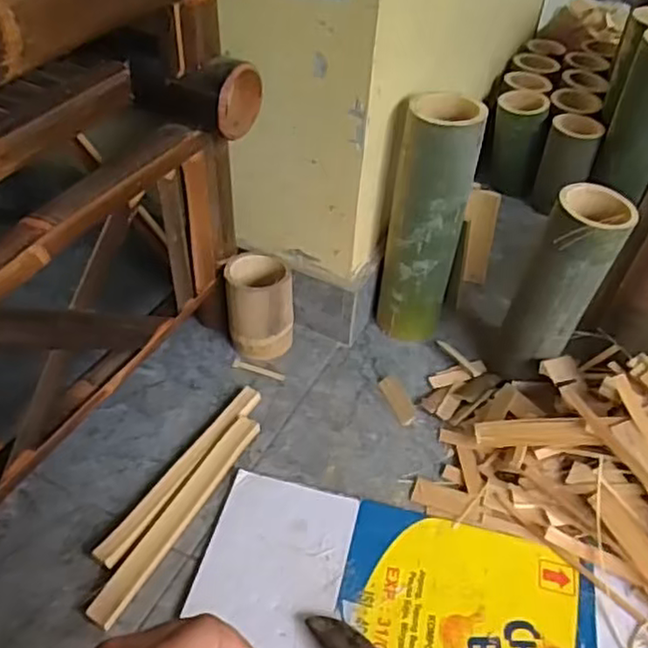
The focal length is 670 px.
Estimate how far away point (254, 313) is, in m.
0.849
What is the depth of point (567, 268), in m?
0.760
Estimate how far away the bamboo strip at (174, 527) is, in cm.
72.1
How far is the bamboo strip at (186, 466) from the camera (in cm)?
76.6
